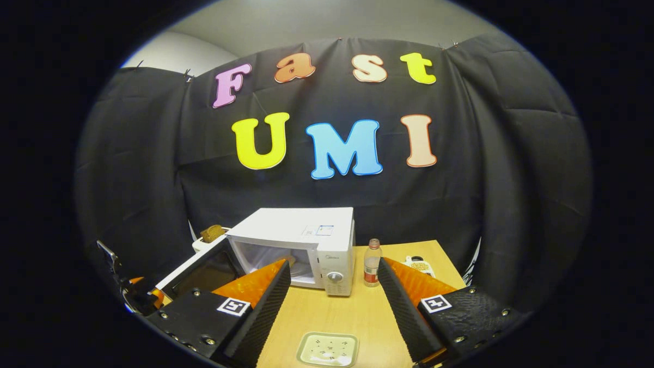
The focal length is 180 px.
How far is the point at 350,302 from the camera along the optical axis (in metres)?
0.425

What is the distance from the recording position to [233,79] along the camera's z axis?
78.1 centimetres

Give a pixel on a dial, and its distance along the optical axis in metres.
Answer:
(335, 276), 0.413 metres

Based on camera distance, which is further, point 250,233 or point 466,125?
point 466,125

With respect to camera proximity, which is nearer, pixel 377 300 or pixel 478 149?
pixel 377 300

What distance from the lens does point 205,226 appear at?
854 millimetres

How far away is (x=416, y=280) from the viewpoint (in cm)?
9.3

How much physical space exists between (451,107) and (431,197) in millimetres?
586

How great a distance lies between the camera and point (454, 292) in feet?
0.197

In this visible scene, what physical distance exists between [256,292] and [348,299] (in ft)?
1.649

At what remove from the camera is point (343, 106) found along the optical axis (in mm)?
790

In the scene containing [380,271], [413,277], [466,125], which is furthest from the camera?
[466,125]

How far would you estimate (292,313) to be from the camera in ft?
1.248

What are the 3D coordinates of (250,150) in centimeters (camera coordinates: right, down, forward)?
(-40.6, -20.5, 85.7)

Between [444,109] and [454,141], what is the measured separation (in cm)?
20.8

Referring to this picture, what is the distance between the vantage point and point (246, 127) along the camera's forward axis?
837 millimetres

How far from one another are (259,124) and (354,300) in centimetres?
98.1

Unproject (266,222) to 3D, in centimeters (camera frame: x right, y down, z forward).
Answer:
(-21.5, 15.5, 58.0)
